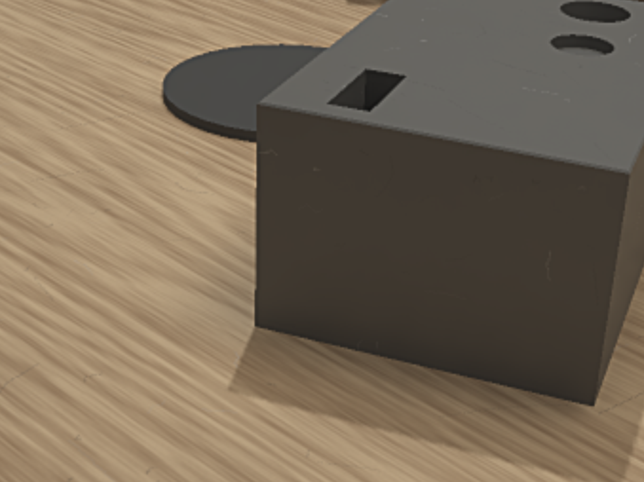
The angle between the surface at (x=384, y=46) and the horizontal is 0 degrees.
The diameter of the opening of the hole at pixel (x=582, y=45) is 0.017 m.
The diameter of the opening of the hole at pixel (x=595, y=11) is 0.020 m.
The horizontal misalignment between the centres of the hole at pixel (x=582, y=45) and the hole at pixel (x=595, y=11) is 0.031 m.
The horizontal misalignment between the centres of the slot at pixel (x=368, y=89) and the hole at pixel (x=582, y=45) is 0.068 m.
